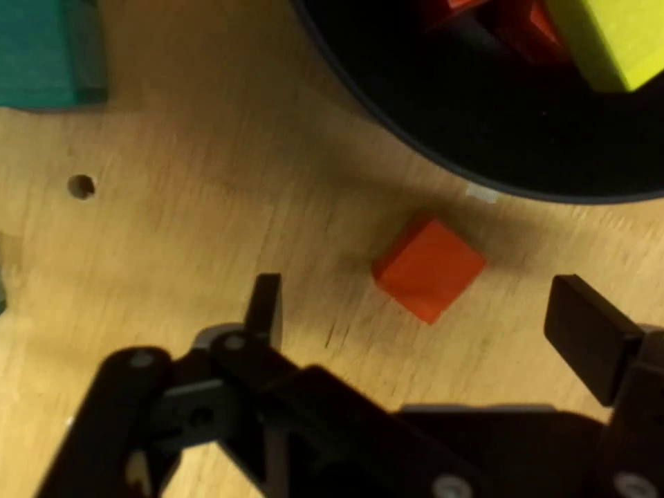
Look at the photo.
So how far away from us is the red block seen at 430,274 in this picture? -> approx. 18.5 centimeters
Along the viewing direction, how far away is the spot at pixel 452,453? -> approx. 7.5 centimeters
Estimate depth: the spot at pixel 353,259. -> approx. 20.1 centimeters
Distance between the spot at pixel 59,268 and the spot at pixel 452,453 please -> approx. 17.5 centimeters
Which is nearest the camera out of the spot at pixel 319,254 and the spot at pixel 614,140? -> the spot at pixel 614,140
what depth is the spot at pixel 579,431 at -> approx. 9.0 centimeters
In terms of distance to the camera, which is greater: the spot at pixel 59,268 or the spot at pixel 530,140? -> the spot at pixel 59,268
